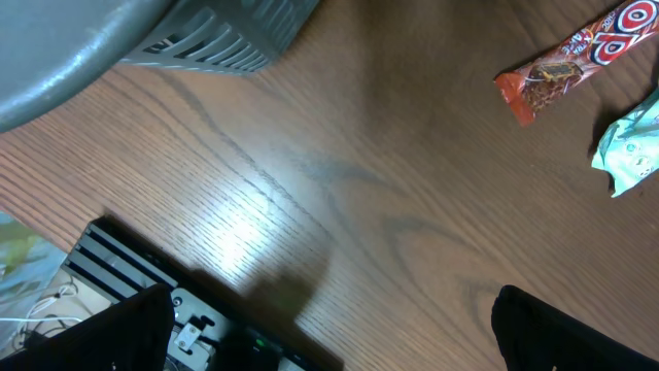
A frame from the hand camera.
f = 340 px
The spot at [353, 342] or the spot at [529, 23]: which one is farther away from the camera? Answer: the spot at [353, 342]
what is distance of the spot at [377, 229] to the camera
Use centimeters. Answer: ~34.1 cm
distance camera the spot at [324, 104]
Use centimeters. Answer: ~32.0 cm
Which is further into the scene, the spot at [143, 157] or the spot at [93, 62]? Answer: the spot at [143, 157]
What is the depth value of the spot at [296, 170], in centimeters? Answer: ~33.1 cm
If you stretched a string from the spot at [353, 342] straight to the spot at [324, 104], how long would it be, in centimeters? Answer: ~25.3 cm
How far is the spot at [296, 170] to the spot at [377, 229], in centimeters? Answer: ~10.1 cm
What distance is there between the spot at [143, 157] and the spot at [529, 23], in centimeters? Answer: ~39.1 cm
